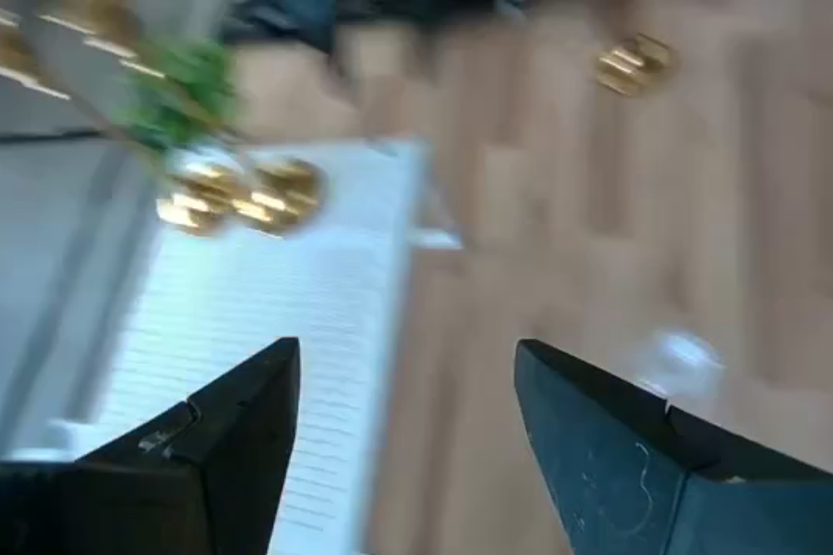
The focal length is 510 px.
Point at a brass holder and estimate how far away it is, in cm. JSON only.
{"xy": [634, 64], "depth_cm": 50.3}
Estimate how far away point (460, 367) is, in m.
0.45
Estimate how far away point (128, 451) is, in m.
0.06
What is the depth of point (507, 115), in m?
0.53
